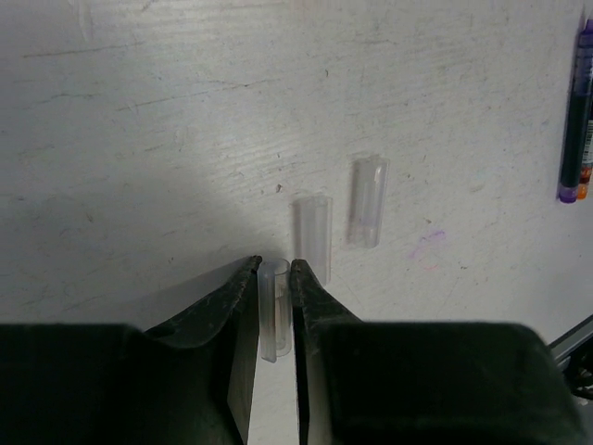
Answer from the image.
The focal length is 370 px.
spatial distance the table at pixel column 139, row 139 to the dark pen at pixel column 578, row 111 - 10 inches
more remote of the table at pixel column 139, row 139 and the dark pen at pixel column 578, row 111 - The dark pen
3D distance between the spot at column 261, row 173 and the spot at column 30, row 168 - 3 inches
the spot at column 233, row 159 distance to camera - 5 inches
